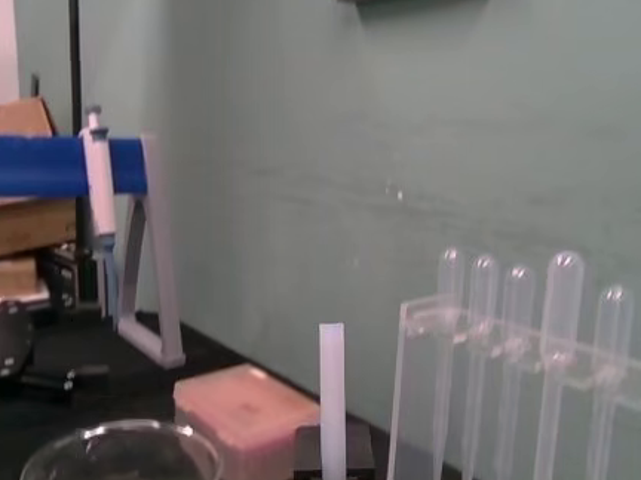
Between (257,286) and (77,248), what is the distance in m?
0.400

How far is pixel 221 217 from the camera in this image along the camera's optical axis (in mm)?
1263

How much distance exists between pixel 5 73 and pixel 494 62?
234.4cm

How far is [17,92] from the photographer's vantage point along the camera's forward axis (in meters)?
2.455

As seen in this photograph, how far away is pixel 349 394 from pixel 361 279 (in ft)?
0.685

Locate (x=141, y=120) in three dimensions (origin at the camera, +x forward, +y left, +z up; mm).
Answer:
(1517, 472, 315)

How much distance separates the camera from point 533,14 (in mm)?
694

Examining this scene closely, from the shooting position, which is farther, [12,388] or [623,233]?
[623,233]

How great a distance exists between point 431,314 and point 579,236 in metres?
0.418

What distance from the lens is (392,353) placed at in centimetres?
91.8

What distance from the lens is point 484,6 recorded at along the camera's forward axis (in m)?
0.742

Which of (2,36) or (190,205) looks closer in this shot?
(190,205)

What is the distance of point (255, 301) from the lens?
1193 mm

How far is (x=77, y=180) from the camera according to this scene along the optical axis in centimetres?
64.3

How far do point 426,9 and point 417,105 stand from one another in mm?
131

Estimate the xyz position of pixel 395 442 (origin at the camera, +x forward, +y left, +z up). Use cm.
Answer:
(34.6, -4.4, -11.9)

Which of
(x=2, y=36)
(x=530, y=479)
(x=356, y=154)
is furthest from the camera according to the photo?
(x=2, y=36)

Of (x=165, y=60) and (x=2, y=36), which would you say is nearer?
(x=165, y=60)

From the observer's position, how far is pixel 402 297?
0.891 m

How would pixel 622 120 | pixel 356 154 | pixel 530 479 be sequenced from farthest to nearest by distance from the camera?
pixel 356 154 > pixel 530 479 > pixel 622 120

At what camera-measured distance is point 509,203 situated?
0.742 m

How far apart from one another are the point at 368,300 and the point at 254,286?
1.066ft

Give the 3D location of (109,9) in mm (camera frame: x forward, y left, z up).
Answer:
(1614, 598, 653)
